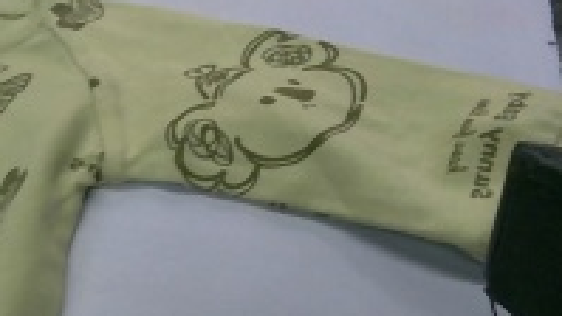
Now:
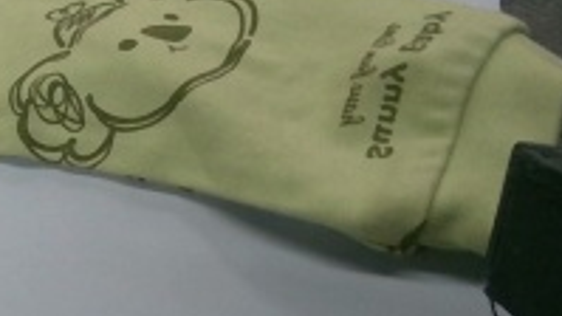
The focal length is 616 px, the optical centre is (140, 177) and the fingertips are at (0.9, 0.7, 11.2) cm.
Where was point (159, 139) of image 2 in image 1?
[299, 175]
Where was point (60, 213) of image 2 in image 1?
[212, 229]
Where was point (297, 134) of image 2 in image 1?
[414, 176]
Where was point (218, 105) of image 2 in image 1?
[352, 151]
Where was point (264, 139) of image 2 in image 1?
[391, 178]
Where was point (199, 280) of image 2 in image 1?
[340, 284]
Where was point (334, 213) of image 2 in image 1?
[457, 233]
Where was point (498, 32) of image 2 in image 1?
out of view
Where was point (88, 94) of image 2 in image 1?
[236, 137]
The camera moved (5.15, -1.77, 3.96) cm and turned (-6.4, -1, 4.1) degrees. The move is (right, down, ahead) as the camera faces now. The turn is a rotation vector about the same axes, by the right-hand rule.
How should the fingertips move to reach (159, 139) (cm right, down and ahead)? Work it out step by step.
Match in image 1: (299, 175)
Lens distortion: small
Corrected for the turn = (299, 175) rotated by (6.4, 1, -4.1) degrees = (309, 94)
Disparity in x = 309 − 159 = 150 px
Pixels from centre = 309 − 140 = 169 px
Depth = (focal length × move right − pixels from centre × move ahead) ÷ disparity = (616 × 5.15 − 169 × 3.96) ÷ 150 = (3172.4 − 669.24) ÷ 150 = 2503.16 ÷ 150 = 16.7 cm
Right of the camera = (x − centre x) × depth ÷ focal length = (159 − 140) × 16.7 ÷ 616 = 0.5 cm
Down from the camera = (y − centre y) × depth ÷ focal length = (139 − 177) × 16.7 ÷ 616 = -1.0 cm
From the fingertips = (right, down, depth) − fingertips = (0.5, -1.0, 16.7) − (0.9, 0.7, 11.2) = (-0.4, -1.7, 5.5) cm
If I closed now, would that point be between the fingertips? no
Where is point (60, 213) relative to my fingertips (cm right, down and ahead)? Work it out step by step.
Match in image 1: (212, 229)
Lens distortion: small
Corrected for the turn = (212, 229) rotated by (6.4, 1, -4.1) degrees = (224, 155)
Disparity in x = 224 − 60 = 164 px
Pixels from centre = 224 − 140 = 84 px
Depth = (focal length × move right − pixels from centre × move ahead) ÷ disparity = (616 × 5.15 − 84 × 3.96) ÷ 164 = (3172.4 − 332.64) ÷ 164 = 2839.76 ÷ 164 = 17.3 cm
Right of the camera = (x − centre x) × depth ÷ focal length = (60 − 140) × 17.3 ÷ 616 = -2.2 cm
Down from the camera = (y − centre y) × depth ÷ focal length = (213 − 177) × 17.3 ÷ 616 = 1.0 cm
From the fingertips = (right, down, depth) − fingertips = (-2.2, 1.0, 17.3) − (0.9, 0.7, 11.2) = (-3.1, 0.3, 6.1) cm
If I closed now, would that point be between the fingertips? no
